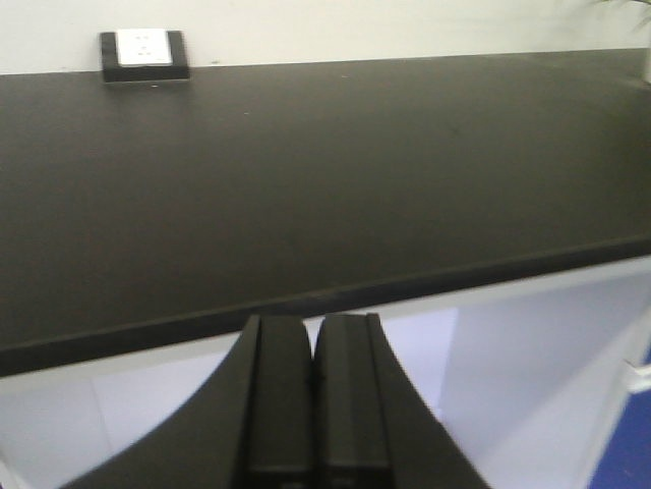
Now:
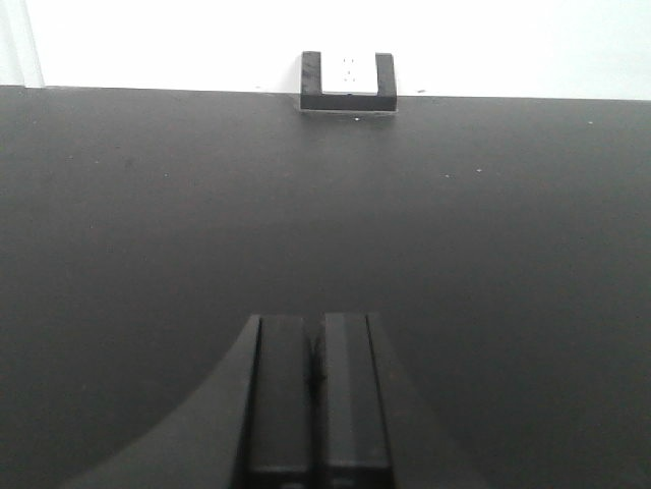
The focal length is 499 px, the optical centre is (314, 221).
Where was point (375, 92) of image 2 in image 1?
[170, 62]
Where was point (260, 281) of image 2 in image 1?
[54, 193]
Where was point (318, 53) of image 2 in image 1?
[113, 33]
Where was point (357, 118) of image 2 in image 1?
[157, 86]
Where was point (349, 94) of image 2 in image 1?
[146, 65]
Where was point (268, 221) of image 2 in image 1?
[64, 158]
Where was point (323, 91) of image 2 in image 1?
[123, 64]
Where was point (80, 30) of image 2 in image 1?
out of view
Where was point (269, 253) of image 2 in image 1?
[62, 176]
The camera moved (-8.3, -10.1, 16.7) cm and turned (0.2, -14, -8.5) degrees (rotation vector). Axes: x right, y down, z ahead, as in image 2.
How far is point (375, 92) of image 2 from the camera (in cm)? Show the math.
Match in image 1: (170, 62)
Lens distortion: small
With the camera's turn undone = (170, 62) rotated by (-0.2, 14, 8.5) degrees = (319, 59)
Disparity in x = 319 - 375 = -56 px
Pixels from centre = 319 - 314 = 5 px
Depth = (focal length × move right - pixels from centre × move ahead) / disparity = (499 × (-8.3) - 5 × 16.7) / (-56) = (-4141.7 - 83.5) / (-56) = -4225.2 / (-56) = 75.5 cm
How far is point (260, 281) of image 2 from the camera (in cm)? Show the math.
Match in image 1: (54, 193)
Lens distortion: small
With the camera's turn undone = (54, 193) rotated by (-0.2, 14, 8.5) degrees = (200, 171)
Disparity in y = 171 - 281 = -110 px
Pixels from centre = 171 - 221 = -50 px
Depth = (focal length × move down - pixels from centre × move ahead) / disparity = (499 × (-10.1) - (-50) × 16.7) / (-110) = (-5039.9 - (-835)) / (-110) = -4204.9 / (-110) = 38.2 cm
